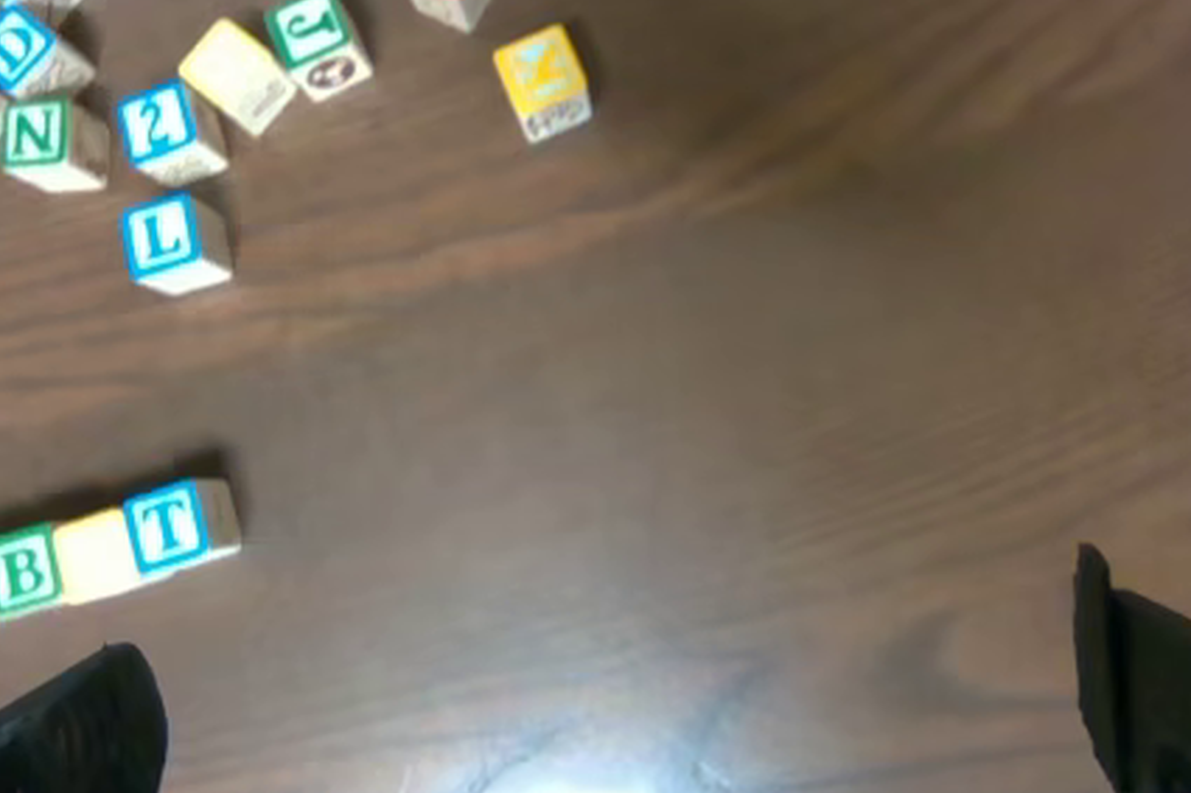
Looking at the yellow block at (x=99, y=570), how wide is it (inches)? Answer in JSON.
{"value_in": 1}
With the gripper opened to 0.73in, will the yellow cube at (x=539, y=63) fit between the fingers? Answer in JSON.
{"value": false}
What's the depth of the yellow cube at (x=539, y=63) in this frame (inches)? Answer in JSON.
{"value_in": 14}
